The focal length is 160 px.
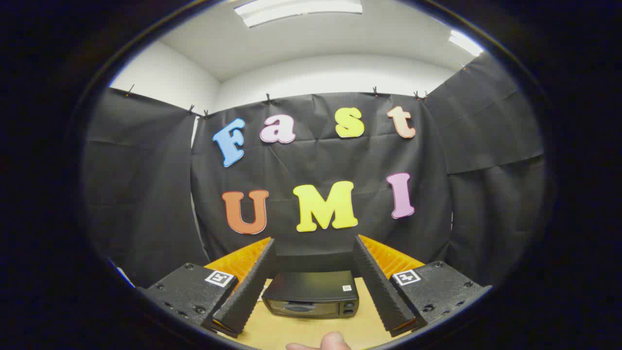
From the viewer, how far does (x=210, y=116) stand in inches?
39.50

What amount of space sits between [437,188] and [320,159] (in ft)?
2.654

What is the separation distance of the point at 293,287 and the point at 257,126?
1.086m

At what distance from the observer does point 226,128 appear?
973 mm

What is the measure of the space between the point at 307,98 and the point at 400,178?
2.923 ft

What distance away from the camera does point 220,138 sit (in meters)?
0.958

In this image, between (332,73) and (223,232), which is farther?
(332,73)

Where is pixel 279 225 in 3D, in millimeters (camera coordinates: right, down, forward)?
(-204, 317, 838)

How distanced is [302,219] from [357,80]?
1.510 m

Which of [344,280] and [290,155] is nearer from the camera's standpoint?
[344,280]

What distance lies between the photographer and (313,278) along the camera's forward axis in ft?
1.712

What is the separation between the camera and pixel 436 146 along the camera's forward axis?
0.821m

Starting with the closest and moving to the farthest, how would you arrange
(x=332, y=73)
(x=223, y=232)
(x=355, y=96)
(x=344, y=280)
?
(x=344, y=280)
(x=223, y=232)
(x=355, y=96)
(x=332, y=73)

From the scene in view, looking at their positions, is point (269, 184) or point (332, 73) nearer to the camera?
point (269, 184)

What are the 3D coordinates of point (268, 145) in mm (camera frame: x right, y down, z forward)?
(-298, -230, 944)

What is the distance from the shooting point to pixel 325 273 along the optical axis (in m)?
0.558

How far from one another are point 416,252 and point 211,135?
1.773 metres

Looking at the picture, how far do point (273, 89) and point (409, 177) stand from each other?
59.93 inches

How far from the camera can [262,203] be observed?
867 millimetres

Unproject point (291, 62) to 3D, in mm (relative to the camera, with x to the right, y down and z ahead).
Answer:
(-301, -1633, 1408)

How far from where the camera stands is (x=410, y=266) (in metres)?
0.074

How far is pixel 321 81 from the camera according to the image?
1.274 meters

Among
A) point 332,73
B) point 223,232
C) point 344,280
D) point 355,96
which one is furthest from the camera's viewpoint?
point 332,73
